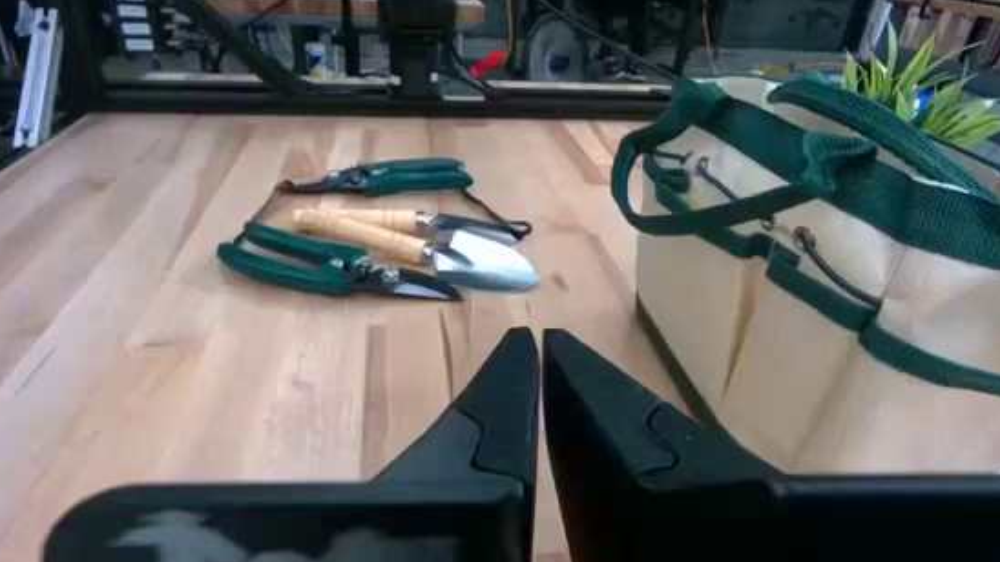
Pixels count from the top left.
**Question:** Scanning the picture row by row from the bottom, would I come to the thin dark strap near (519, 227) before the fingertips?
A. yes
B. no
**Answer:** B

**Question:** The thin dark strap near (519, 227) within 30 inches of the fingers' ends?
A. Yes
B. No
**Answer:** A

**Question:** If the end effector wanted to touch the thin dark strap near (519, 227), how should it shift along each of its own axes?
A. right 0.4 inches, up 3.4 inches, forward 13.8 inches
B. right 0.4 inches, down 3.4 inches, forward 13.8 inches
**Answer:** B

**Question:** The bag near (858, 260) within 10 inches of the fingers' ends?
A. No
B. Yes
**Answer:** B

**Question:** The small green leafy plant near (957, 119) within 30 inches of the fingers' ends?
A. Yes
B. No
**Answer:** A

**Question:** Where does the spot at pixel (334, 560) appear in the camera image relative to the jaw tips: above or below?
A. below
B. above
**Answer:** A

